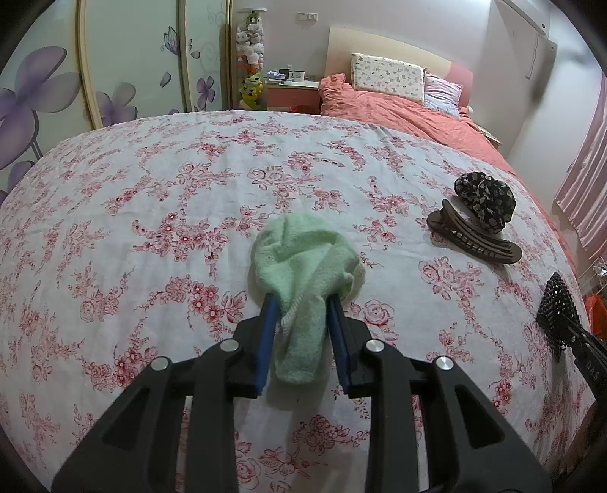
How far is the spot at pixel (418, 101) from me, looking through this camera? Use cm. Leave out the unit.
152.7
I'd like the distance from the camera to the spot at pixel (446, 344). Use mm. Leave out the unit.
118
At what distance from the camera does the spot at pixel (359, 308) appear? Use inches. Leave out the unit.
5.2
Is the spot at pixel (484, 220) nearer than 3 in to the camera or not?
No.
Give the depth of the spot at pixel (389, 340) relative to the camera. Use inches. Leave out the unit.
4.7
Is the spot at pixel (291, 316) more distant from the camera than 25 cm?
No.
